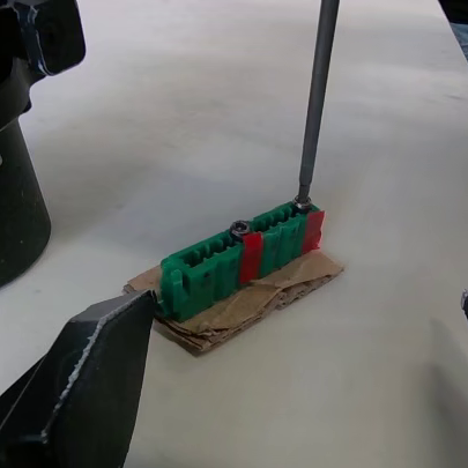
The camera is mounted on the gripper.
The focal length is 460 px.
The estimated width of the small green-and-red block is 13 mm.
